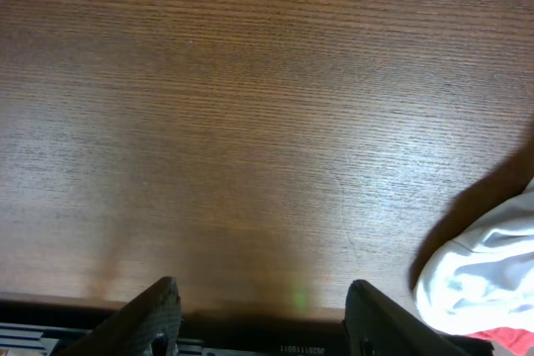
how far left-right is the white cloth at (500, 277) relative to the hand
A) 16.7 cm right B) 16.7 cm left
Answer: A
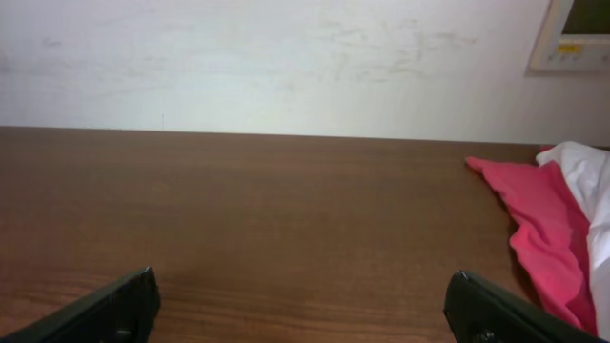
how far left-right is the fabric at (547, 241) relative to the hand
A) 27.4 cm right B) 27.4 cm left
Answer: A
